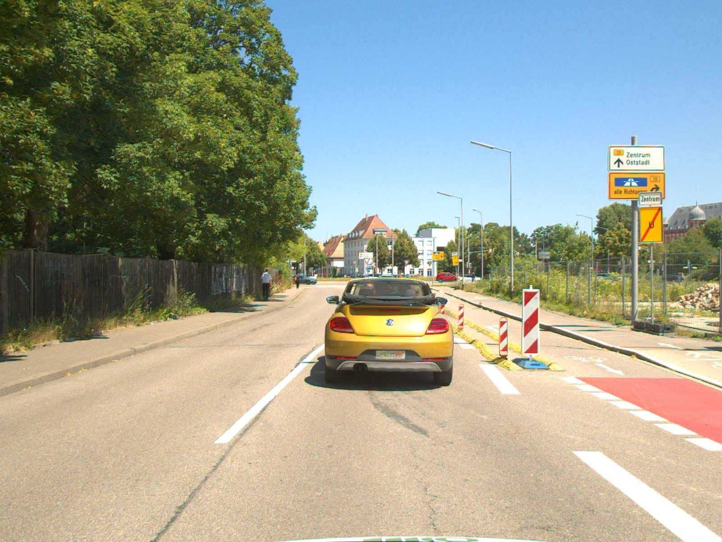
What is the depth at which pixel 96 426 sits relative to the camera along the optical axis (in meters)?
7.67

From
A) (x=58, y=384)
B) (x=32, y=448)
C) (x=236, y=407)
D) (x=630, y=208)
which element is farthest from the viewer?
(x=630, y=208)

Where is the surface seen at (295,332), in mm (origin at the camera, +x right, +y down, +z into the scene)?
(-1849, 1657, 20744)

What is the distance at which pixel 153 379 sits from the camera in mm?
11289

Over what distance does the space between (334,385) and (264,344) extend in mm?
7328

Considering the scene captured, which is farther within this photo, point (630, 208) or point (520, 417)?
point (630, 208)

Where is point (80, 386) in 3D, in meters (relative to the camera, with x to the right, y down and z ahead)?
(-4.09, 1.60, 10.78)

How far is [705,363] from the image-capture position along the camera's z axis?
12.7 metres

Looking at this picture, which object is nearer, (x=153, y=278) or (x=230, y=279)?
(x=153, y=278)

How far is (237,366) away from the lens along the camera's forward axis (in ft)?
40.7

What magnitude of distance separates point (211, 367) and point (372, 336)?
4.29 metres

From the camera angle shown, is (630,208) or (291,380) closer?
(291,380)

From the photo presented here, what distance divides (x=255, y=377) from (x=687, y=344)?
9.73 metres

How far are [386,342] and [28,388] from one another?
5.31 meters

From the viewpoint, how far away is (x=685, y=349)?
14.7 m

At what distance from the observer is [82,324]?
17.8m

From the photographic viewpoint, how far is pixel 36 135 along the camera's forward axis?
39.2ft

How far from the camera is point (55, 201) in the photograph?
12489 millimetres

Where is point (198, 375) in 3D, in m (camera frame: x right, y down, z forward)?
(-2.56, 1.57, 11.61)

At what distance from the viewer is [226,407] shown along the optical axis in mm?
8596

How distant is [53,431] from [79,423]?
1.00 feet

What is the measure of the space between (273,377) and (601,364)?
594 cm

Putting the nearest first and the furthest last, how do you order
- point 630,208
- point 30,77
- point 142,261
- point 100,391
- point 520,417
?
point 520,417, point 100,391, point 30,77, point 630,208, point 142,261
